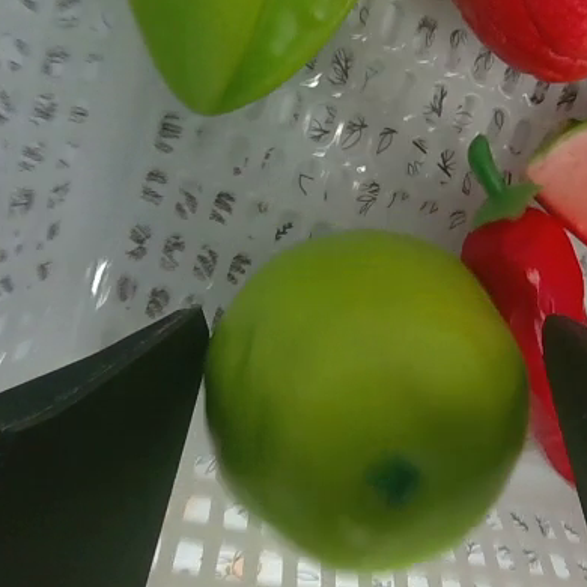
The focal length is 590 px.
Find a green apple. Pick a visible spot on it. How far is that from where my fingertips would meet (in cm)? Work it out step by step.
Where the fingertips would meet: pixel (372, 326), depth ≈ 14.9 cm
Green apple: pixel (368, 393), depth ≈ 10.8 cm
Forward = object depth - fingertip depth = 10.8 - 14.9 = -4.1 cm
Right of the fingertips ≈ 0.0 cm
Down from the fingertips ≈ 0.7 cm
Distance = √(forward² + right² + down²) = √((-4.1)² + 0.0² + 0.7²) = 4.2 cm
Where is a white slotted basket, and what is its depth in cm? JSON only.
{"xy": [44, 115], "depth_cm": 12.6}
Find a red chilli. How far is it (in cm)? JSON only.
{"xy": [533, 295], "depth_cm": 15.5}
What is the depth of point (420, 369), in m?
0.111
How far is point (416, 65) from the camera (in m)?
0.167
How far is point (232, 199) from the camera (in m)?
0.168
